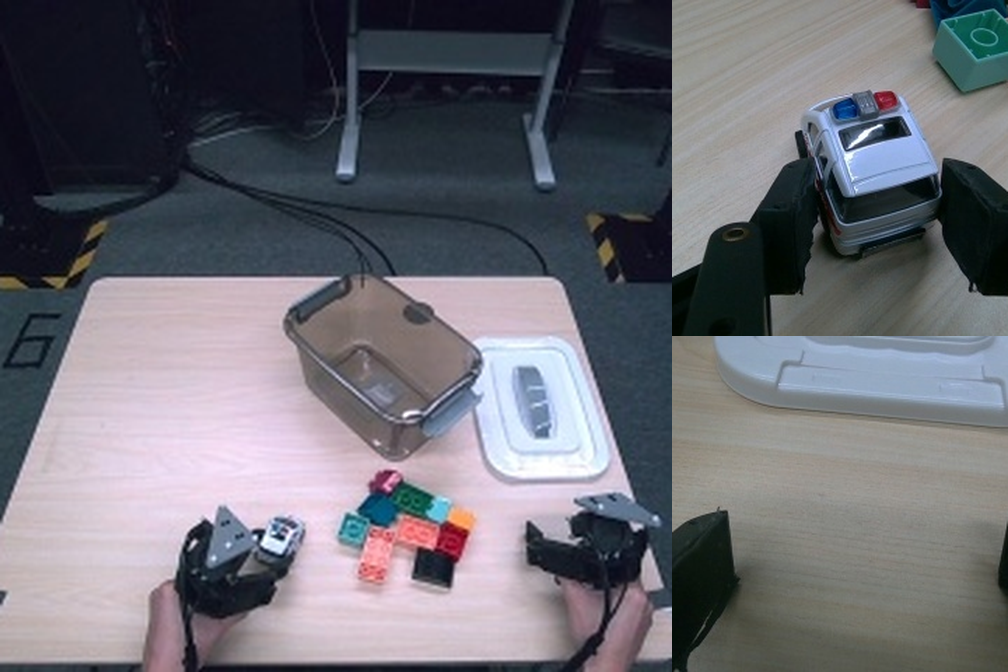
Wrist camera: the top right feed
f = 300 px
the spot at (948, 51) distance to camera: 14.7 centimeters
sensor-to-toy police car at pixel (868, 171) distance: 8.3 centimeters
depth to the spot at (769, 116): 14.6 centimeters
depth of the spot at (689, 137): 14.1 centimeters
